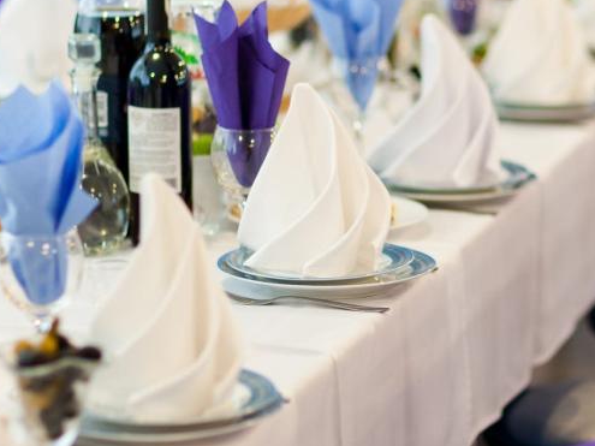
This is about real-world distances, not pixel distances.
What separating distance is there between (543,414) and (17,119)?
1098 mm

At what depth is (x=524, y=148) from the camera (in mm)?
2779

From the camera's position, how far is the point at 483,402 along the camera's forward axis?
2363mm

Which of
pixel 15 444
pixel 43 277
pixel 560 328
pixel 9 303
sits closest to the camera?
pixel 15 444

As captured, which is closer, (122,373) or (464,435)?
(122,373)

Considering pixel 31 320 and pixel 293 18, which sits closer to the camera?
pixel 31 320

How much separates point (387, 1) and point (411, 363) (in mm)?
715

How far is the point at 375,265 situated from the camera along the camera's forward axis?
6.77 feet

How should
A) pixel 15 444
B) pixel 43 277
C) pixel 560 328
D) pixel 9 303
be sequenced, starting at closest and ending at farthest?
pixel 15 444 → pixel 43 277 → pixel 9 303 → pixel 560 328

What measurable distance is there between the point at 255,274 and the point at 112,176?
0.70ft

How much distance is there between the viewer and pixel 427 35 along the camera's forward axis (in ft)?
8.32

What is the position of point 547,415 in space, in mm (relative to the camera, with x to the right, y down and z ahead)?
(377, 290, 2546)

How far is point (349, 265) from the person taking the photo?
79.8 inches

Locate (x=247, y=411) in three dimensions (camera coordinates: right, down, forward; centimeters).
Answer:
(-5, 18, 161)

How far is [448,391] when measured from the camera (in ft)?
7.19

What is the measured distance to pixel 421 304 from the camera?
2051 millimetres

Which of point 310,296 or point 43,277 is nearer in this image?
point 43,277

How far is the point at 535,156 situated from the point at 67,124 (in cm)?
119

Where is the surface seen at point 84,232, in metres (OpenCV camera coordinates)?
(-0.25, 0.01, 2.03)

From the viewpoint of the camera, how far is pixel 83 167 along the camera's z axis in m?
2.02

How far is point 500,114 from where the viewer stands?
2.98 m

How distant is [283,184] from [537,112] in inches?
39.4

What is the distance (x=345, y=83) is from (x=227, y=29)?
431 mm
